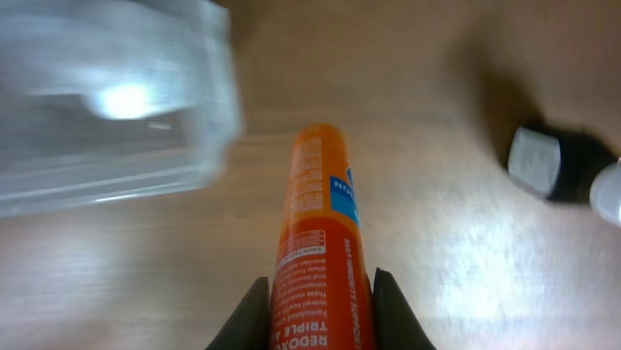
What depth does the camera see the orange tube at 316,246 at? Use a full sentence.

The scene depth at the orange tube at 316,246 is 8.7 centimetres.

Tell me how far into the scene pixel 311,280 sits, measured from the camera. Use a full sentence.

Pixel 311,280 is at a depth of 7.7 centimetres.

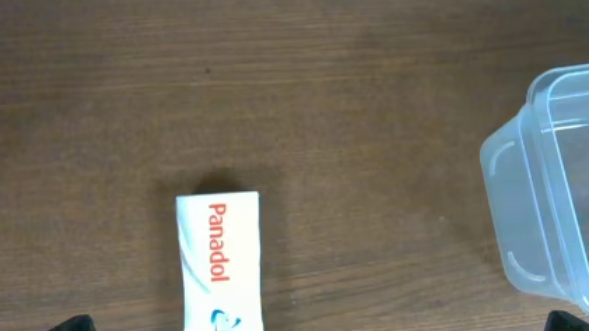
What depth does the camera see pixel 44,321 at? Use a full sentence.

The scene depth at pixel 44,321 is 29.4 centimetres.

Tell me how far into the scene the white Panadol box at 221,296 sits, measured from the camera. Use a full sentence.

The white Panadol box at 221,296 is at a depth of 26.8 centimetres.

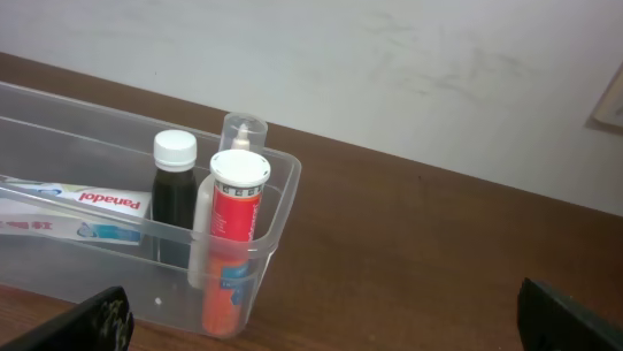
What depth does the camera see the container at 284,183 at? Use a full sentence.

The scene depth at the container at 284,183 is 31.8 centimetres.

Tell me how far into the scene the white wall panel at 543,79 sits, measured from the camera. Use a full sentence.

The white wall panel at 543,79 is at a depth of 53.3 centimetres.

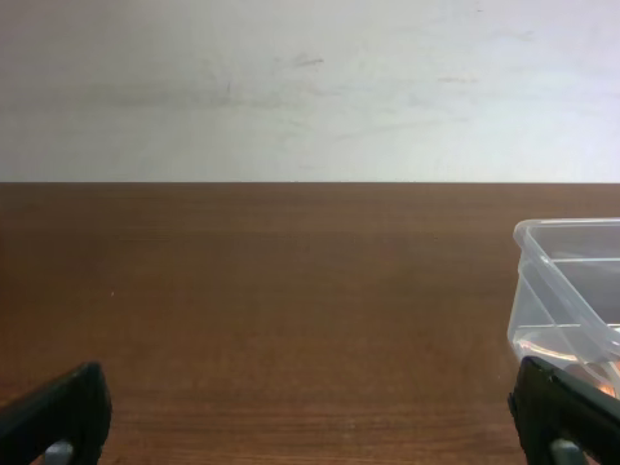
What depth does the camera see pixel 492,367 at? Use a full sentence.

The scene depth at pixel 492,367 is 31.4 centimetres.

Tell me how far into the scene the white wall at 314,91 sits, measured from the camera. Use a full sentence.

The white wall at 314,91 is at a depth of 56.5 centimetres.

